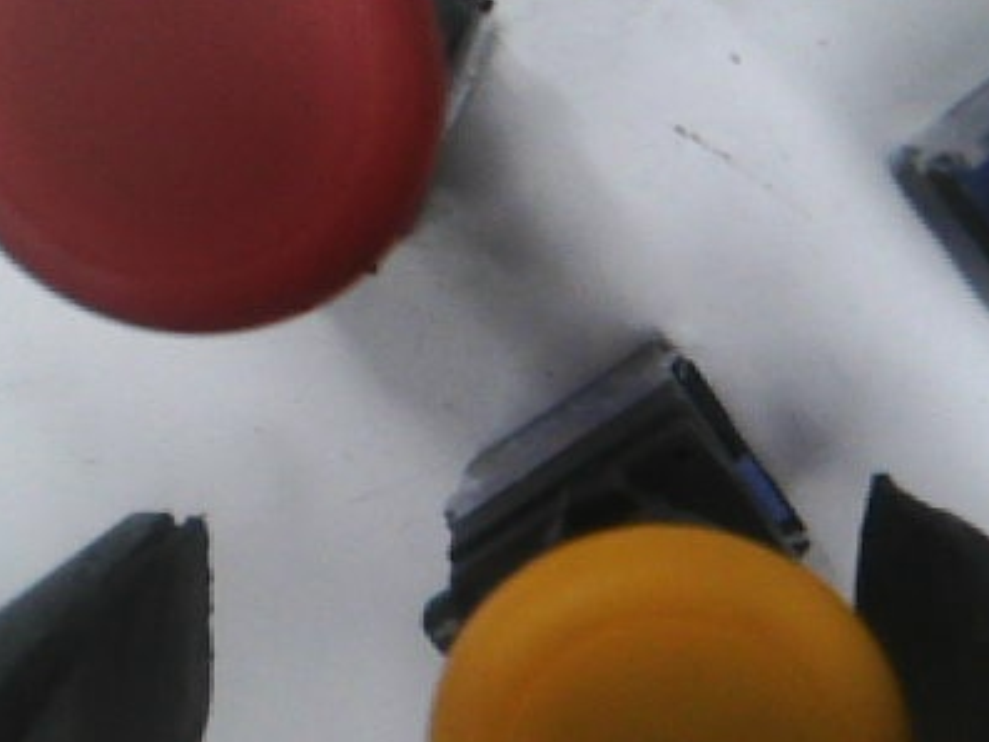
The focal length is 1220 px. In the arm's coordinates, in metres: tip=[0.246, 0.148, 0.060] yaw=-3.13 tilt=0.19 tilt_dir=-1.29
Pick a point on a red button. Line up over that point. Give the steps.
Red button: at (180, 53)
Where the gripper would land: (530, 662)
Gap right in the image ≈ -0.026 m
Gap up in the image ≈ 0.054 m
Image right, in the arm's axes = (cos(yaw), sin(yaw)) = (cos(-3.13), sin(-3.13)) = (-1.000, -0.012)
Image up, in the arm's axes = (-sin(yaw), cos(yaw)) = (0.012, -1.000)
Move = gap right × image right + gap up × image up = -0.026 × (-1.000, -0.012) + 0.054 × (0.012, -1.000) = (0.027, -0.054) m
Goal = tip + move = (0.246, 0.148) + (0.027, -0.054) = (0.273, 0.094) m
Length of the move = √(0.027² + (-0.054)²) = 0.060 m
Lined up already (within 0.02 m)? 0.060 ≥ 0.02, so no
